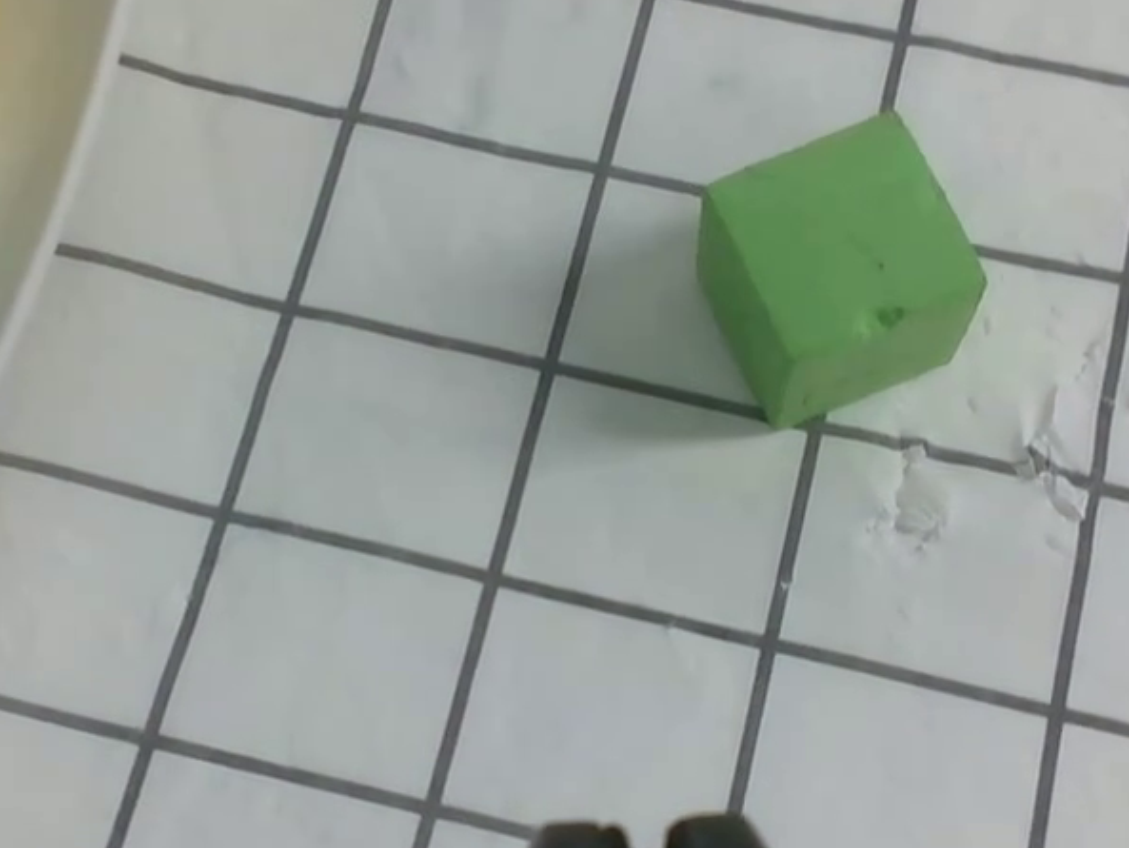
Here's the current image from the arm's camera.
Give me the width of the green cube near column 840, row 265, please. -> around 4.5 centimeters
